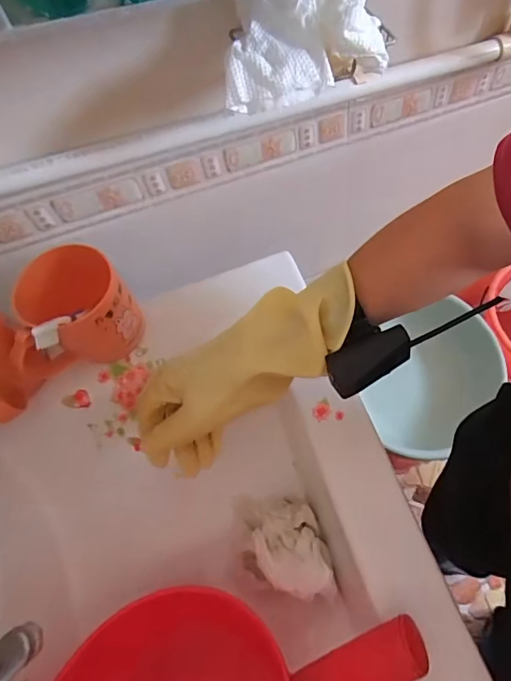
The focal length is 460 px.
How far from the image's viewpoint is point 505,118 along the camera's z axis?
2.086 feet

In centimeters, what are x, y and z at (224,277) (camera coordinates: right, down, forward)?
(-2.9, -8.2, 54.8)

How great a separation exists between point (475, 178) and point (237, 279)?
0.974ft

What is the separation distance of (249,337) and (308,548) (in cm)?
21.9

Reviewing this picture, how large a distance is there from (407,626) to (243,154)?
0.501 metres

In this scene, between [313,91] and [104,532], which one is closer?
[313,91]

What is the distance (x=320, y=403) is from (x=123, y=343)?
20.1 cm

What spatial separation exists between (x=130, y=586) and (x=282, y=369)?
29.0 centimetres

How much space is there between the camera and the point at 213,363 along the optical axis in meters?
0.391

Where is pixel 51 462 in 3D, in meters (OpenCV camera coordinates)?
(-0.192, 0.109, 0.534)

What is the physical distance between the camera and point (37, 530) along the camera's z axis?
0.520 meters

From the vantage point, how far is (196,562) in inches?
21.53

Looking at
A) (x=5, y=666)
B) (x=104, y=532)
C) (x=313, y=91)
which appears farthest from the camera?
(x=104, y=532)

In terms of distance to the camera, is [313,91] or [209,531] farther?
[209,531]

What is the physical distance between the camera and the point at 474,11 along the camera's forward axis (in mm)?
486

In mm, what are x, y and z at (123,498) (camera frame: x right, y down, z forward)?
(-127, 151, 553)

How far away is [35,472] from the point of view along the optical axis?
52.8 cm

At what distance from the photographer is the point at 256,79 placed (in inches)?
14.41

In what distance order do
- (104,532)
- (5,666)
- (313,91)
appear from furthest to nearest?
(104,532) → (5,666) → (313,91)

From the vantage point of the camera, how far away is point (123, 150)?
478mm

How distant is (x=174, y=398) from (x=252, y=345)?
3.23 inches

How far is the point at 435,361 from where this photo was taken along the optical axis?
1.057 m
